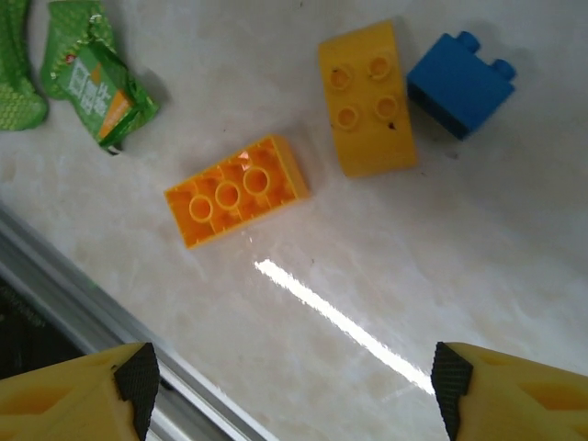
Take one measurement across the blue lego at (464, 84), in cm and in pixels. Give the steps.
Physical span ≈ 3.1 cm
Opposite edges: (427, 53), (494, 110)
Apparent span = √((494 - 427)² + (110 - 53)²) = 88 px
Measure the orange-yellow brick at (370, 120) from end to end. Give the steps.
Physical span ≈ 6.0 cm
Opposite edges: (353, 32), (380, 172)
Apparent span = √((380 - 353)² + (172 - 32)²) = 143 px
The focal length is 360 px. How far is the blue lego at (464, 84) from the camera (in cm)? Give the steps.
Distance = focal length × physical span / apparent span = 360 × 3.1 / 88 = 12.7 cm
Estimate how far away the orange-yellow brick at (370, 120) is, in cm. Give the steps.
Distance = focal length × physical span / apparent span = 360 × 6.0 / 143 = 15.1 cm
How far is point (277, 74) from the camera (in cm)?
17.7
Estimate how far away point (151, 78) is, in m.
0.200
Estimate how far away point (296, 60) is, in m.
0.174
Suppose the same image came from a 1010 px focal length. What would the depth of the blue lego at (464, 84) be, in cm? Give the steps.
Distance = focal length × physical span / apparent span = 1010 × 3.1 / 88 = 35.6 cm
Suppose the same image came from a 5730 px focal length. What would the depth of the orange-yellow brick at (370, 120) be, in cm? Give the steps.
Distance = focal length × physical span / apparent span = 5730 × 6.0 / 143 = 240.4 cm
